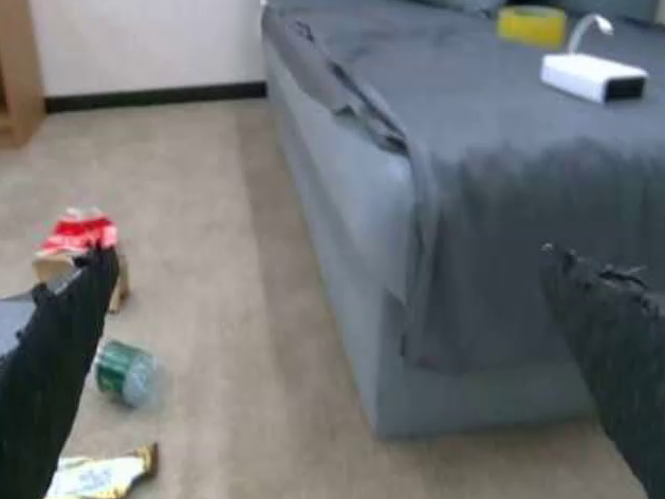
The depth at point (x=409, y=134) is twenty-two inches.
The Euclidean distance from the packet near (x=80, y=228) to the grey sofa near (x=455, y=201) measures thirty-three inches.
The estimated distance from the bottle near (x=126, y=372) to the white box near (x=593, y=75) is twenty-seven inches.
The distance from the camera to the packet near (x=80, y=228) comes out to forty-one inches.
